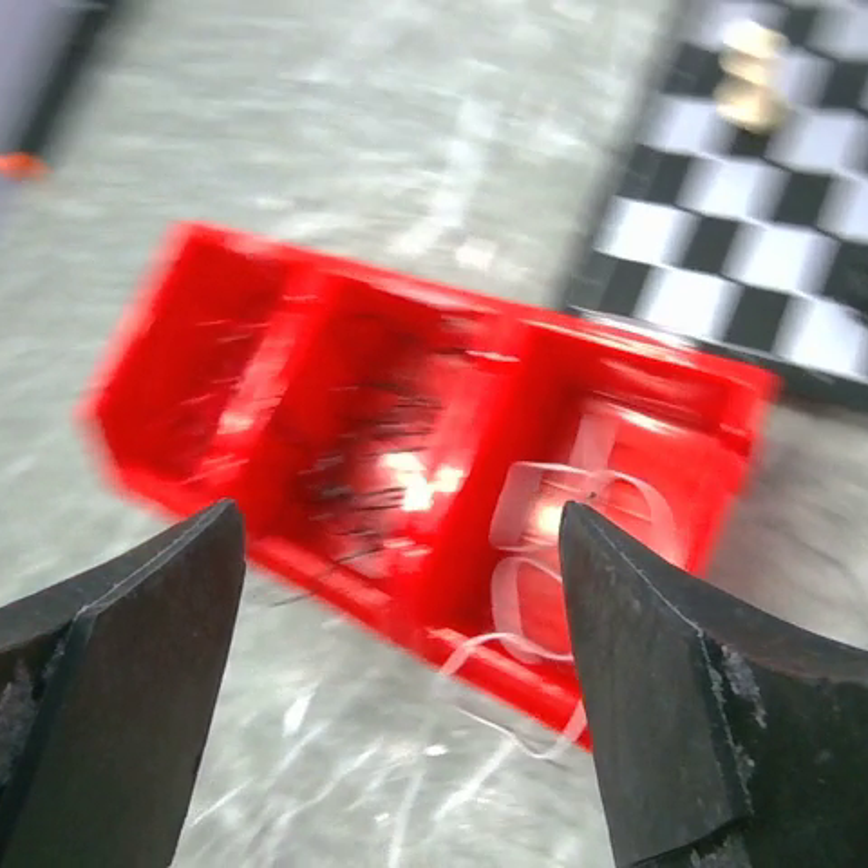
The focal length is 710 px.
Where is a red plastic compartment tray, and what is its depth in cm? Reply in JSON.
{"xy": [398, 425], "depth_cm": 43.6}
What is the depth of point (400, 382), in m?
0.445
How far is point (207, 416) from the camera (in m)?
0.490
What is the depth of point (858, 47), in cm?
38.1
